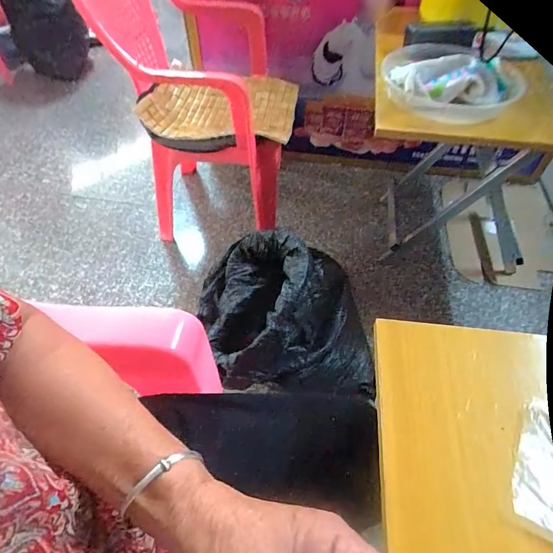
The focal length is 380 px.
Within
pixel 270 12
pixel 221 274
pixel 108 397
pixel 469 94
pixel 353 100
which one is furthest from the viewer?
pixel 353 100

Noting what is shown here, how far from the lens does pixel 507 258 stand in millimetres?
1097

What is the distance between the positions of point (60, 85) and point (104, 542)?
2.341 metres

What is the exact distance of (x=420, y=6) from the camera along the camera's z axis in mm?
881

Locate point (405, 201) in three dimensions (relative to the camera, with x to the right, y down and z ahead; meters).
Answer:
(0.423, -0.248, 1.257)

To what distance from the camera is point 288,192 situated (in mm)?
1330

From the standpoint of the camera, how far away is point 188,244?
1.262 meters

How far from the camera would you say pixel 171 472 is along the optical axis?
221 millimetres

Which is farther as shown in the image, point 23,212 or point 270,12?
point 23,212

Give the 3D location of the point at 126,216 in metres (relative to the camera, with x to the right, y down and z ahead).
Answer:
(-0.489, -0.194, 1.247)

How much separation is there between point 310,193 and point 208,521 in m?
1.198

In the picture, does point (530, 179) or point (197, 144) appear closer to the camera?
point (197, 144)

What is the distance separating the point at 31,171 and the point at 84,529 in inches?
59.02

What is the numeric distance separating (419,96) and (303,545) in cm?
62.3

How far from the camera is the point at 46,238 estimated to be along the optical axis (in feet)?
3.852

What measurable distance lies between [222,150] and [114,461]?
77.9cm

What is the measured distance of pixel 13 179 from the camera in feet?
4.456

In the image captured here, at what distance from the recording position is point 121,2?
952 millimetres

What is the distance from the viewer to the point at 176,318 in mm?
382

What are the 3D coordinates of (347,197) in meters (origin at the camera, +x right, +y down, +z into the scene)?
(0.240, -0.266, 1.288)

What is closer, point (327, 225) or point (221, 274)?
point (221, 274)

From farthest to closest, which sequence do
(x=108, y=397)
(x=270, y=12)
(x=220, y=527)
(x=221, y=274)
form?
(x=270, y=12)
(x=221, y=274)
(x=108, y=397)
(x=220, y=527)

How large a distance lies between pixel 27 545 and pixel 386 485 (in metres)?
0.237
